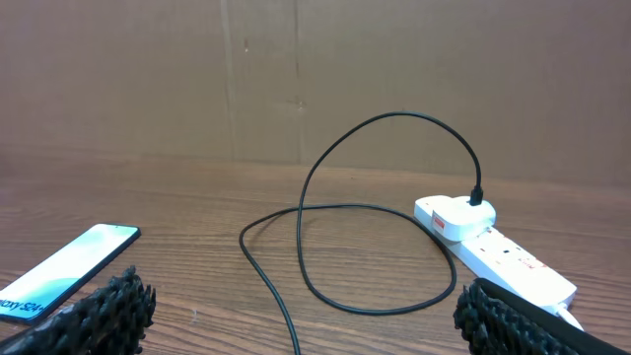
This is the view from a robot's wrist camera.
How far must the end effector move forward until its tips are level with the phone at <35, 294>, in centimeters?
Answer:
It's 18 cm.
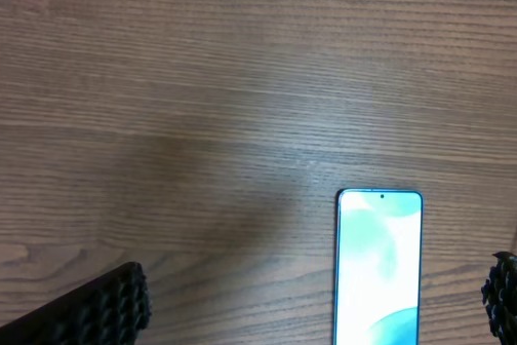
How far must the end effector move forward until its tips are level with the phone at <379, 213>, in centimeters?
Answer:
It's 16 cm.
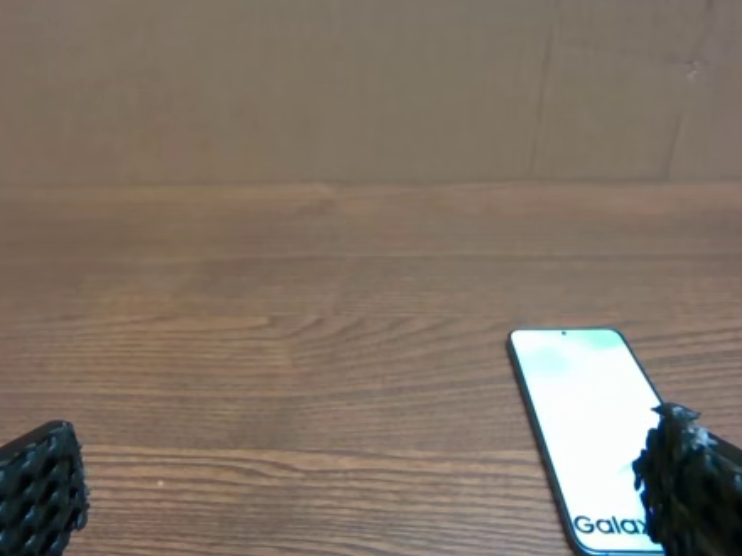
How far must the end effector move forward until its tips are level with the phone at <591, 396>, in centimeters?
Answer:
It's 18 cm.
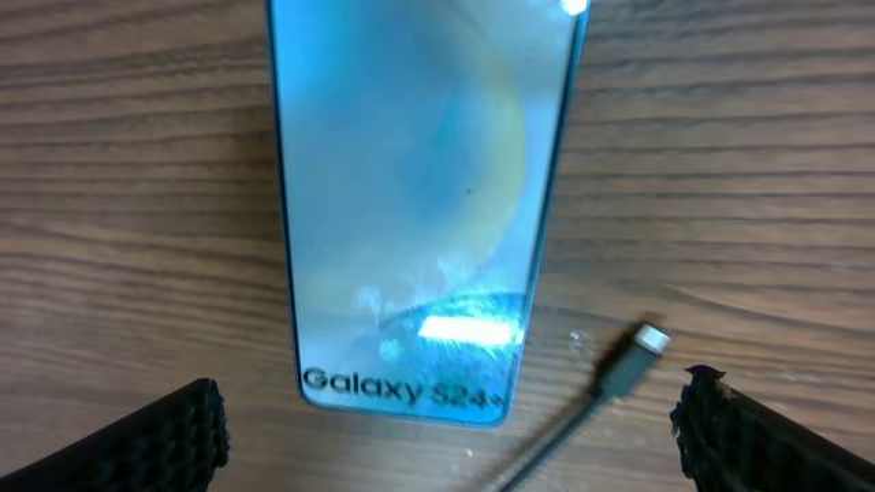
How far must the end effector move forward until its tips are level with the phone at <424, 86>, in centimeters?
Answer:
It's 4 cm.
